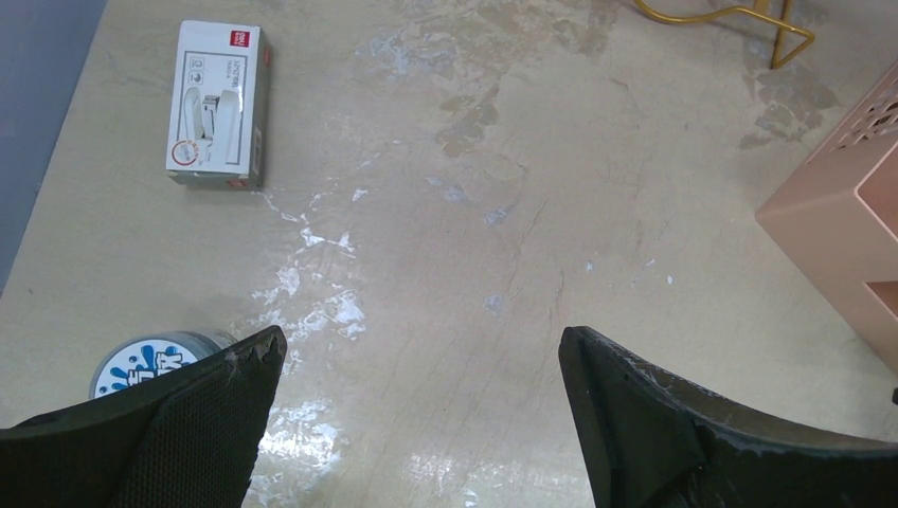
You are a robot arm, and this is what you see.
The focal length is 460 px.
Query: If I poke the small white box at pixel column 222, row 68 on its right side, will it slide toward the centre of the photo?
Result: no
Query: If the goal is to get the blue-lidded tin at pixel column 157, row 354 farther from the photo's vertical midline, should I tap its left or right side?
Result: right
